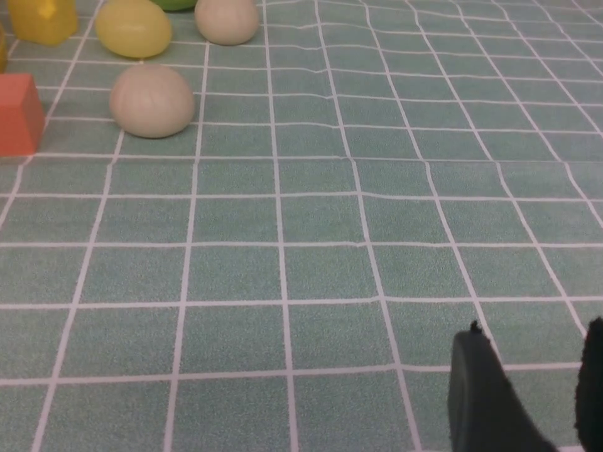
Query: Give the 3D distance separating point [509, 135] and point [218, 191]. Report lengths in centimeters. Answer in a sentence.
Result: Going straight from point [509, 135] to point [218, 191] covers 21.7 centimeters.
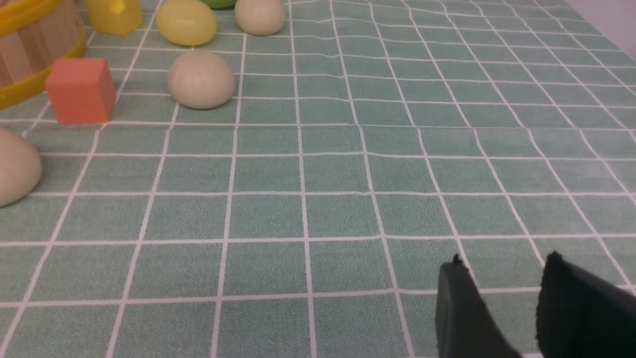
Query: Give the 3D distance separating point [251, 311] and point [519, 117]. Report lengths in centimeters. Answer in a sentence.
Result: Going straight from point [251, 311] to point [519, 117] covers 29.8 centimeters.
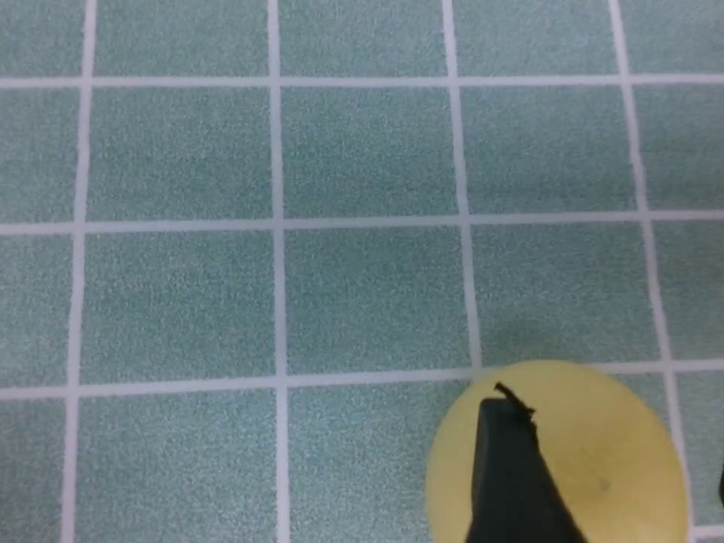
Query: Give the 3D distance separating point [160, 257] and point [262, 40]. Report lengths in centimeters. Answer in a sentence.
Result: Going straight from point [160, 257] to point [262, 40] covers 6.4 centimeters.
